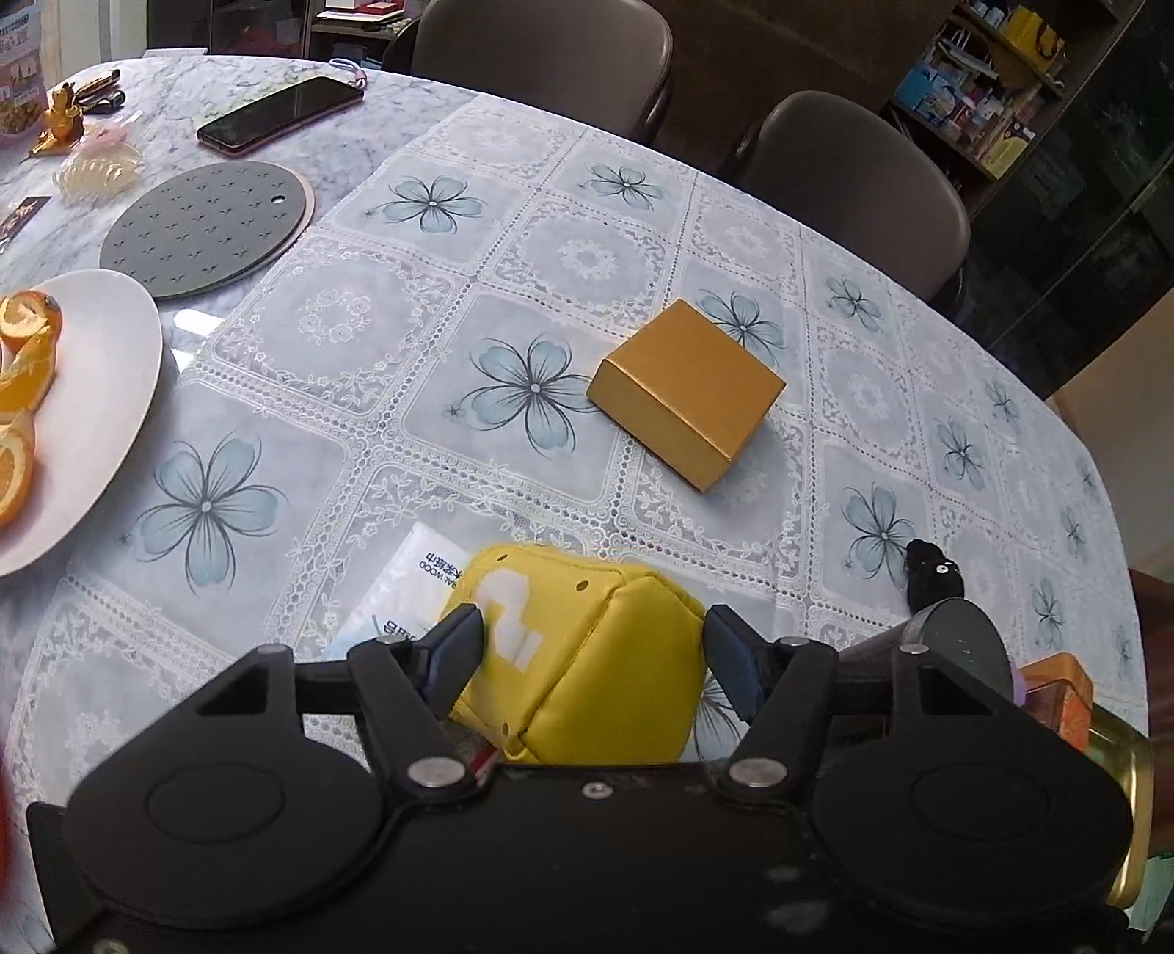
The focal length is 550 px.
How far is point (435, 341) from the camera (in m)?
0.29
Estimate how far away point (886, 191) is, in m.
0.89
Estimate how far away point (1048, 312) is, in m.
1.42
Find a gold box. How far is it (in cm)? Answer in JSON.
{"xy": [679, 385], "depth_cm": 28.7}
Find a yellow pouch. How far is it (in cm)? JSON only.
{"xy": [593, 671], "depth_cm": 12.9}
